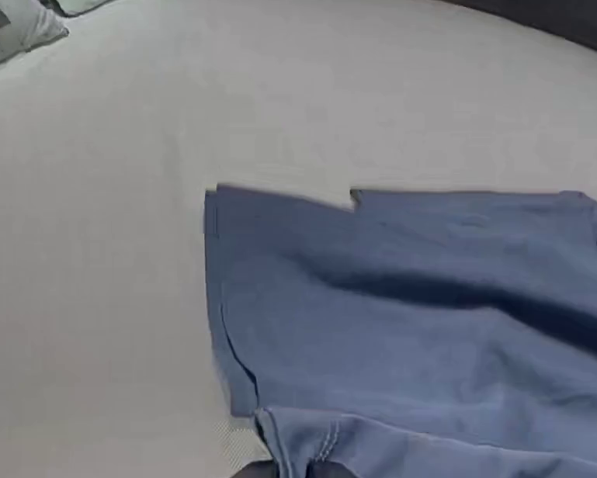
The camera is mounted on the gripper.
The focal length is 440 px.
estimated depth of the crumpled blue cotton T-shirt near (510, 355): 19.5 cm.
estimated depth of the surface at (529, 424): 16.6 cm.
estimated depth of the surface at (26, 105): 40.7 cm.
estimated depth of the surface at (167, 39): 58.2 cm.
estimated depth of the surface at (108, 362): 19.8 cm.
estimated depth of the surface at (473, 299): 22.6 cm.
